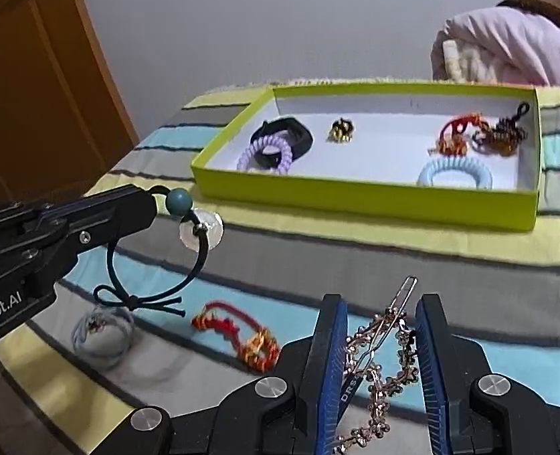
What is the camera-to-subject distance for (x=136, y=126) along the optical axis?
1.457 meters

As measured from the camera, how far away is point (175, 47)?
4.161 feet

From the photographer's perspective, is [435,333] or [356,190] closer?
[435,333]

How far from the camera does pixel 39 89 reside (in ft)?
3.344

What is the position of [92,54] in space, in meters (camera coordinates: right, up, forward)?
(-0.518, 0.431, 0.939)

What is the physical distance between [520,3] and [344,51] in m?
0.785

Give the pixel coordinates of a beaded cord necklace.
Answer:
[193, 224]

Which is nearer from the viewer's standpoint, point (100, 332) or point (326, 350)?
point (326, 350)

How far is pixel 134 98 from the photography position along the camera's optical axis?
1.384 meters

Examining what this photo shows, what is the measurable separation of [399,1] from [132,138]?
0.931 metres

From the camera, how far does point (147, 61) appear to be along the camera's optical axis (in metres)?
1.297

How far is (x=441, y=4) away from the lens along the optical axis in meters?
1.145

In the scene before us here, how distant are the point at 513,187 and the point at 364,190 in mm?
110

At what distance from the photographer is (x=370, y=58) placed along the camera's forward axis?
128.7cm

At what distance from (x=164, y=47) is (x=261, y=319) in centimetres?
126.9

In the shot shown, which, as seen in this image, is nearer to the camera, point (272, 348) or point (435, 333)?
point (435, 333)

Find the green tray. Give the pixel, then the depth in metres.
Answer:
(367, 201), 0.275 metres

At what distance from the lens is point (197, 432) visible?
74mm

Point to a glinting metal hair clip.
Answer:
(381, 361)

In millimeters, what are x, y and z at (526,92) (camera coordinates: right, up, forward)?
(211, 119, 297)
